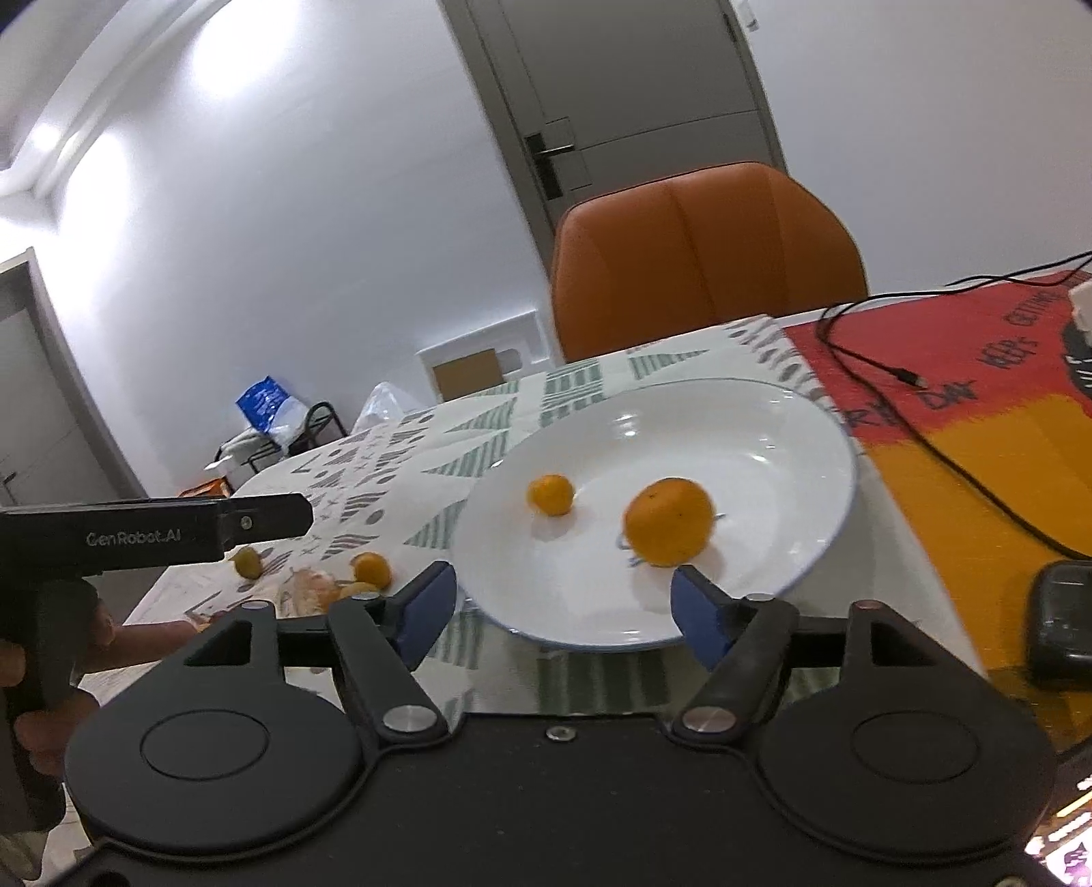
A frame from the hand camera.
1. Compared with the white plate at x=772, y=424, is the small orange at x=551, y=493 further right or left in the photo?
left
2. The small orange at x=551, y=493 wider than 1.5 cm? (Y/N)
Y
